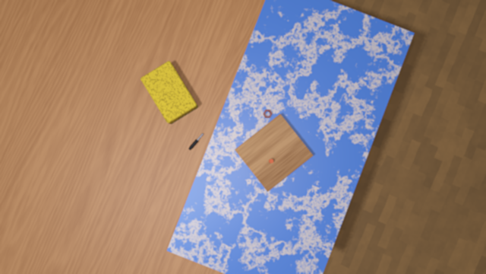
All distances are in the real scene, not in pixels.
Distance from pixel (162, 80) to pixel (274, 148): 257 millimetres
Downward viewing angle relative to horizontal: 88 deg
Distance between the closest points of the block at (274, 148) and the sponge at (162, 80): 113 millimetres
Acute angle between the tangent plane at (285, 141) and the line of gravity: 90 deg
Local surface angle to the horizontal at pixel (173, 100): 0 deg
